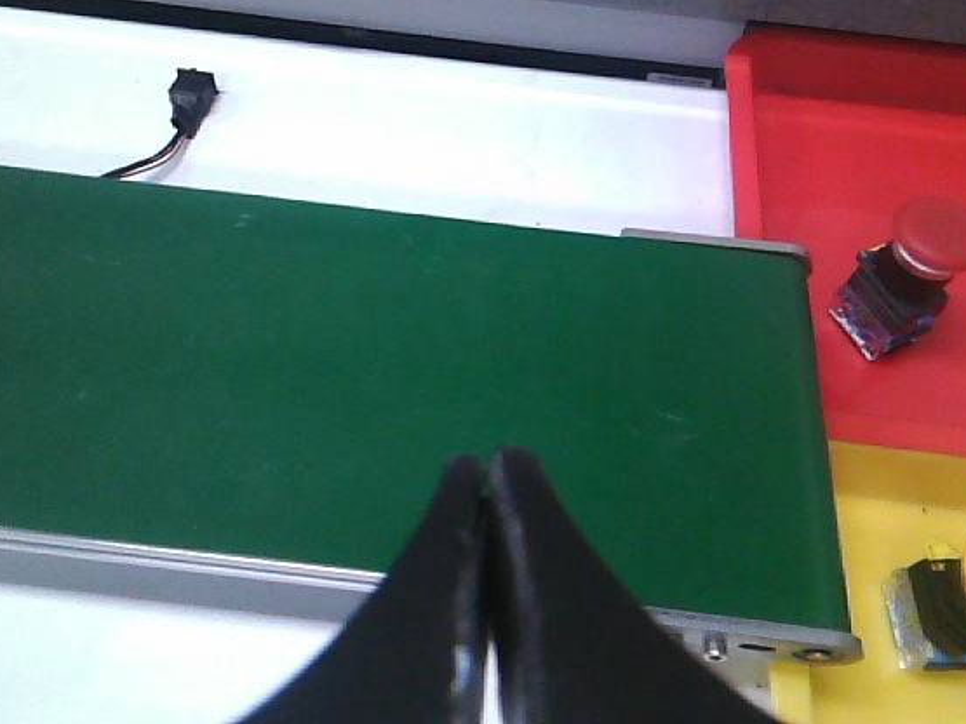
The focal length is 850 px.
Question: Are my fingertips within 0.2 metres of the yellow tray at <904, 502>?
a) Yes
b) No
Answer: b

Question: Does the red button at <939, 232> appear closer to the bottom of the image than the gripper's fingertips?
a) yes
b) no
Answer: b

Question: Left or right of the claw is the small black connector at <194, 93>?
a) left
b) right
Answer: a

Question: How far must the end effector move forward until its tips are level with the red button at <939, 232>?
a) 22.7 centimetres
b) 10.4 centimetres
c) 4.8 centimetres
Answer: a

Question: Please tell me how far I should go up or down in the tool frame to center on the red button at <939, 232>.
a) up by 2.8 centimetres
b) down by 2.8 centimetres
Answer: b

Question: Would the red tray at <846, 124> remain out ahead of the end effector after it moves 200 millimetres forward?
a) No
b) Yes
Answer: b

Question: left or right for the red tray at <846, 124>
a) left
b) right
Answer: b

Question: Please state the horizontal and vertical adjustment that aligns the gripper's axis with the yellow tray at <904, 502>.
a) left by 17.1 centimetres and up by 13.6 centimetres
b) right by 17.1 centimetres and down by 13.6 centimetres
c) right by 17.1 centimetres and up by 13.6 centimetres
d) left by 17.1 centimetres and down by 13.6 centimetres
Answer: b

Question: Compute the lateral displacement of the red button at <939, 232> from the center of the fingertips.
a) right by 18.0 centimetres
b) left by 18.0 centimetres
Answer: a

